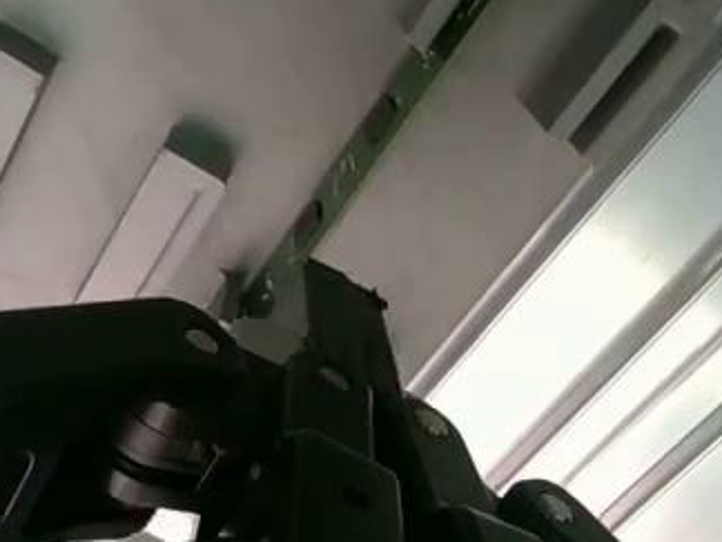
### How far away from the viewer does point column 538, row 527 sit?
120 mm

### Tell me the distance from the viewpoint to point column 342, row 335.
147 mm

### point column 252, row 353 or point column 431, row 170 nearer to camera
point column 252, row 353

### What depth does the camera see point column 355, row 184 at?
202 mm

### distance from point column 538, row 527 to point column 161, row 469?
51 mm

